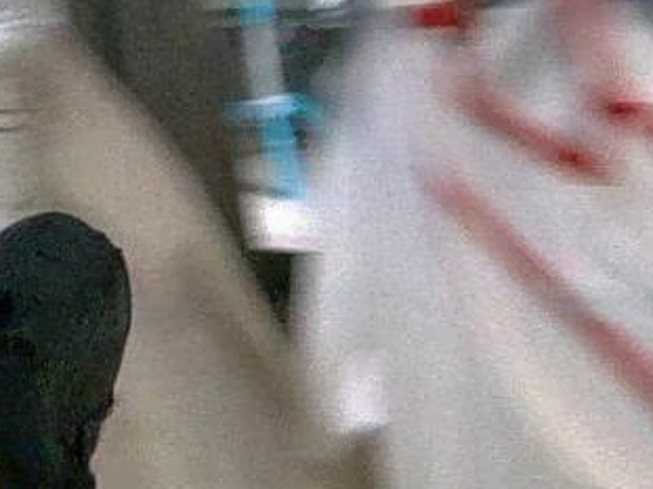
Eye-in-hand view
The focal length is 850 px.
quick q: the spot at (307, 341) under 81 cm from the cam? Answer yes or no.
Yes.
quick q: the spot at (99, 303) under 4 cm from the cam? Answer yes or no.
No.
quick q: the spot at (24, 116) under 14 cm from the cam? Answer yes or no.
No.
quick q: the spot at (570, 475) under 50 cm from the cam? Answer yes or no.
Yes.
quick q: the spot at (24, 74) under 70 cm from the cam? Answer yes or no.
Yes.
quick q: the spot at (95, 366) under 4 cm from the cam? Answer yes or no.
No.
